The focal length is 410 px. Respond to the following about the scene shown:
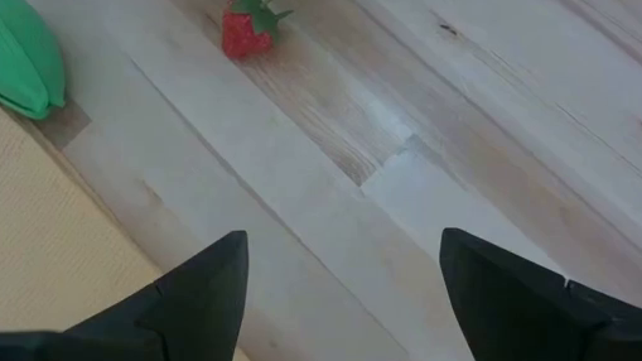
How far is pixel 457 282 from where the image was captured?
0.097 meters

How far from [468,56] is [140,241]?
218mm

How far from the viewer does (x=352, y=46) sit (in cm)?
24.2

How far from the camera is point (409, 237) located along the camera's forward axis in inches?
8.82

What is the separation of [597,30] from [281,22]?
0.591ft

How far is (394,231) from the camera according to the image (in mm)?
225

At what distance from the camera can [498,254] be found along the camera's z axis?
89 mm

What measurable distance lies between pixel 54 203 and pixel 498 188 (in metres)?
0.251

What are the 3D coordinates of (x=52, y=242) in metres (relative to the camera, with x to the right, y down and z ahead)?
(-0.154, 0.036, 0.228)

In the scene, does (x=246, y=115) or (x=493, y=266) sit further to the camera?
(x=246, y=115)

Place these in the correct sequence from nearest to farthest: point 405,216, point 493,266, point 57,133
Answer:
1. point 493,266
2. point 405,216
3. point 57,133

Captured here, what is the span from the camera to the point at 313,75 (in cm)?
24.1

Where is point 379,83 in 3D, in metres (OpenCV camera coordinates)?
(0.033, -0.056, 0.237)

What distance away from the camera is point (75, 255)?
0.226 metres

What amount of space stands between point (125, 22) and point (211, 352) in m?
0.249

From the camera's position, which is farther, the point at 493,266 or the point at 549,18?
the point at 549,18

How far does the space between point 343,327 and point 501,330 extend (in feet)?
0.494

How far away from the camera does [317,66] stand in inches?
9.53

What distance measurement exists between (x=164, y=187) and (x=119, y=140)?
0.043 m

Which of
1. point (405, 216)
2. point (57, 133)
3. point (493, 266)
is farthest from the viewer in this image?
point (57, 133)

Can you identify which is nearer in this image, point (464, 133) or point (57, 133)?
point (464, 133)

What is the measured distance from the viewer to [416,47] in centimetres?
23.9

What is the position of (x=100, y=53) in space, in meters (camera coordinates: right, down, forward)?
(-0.142, -0.081, 0.255)
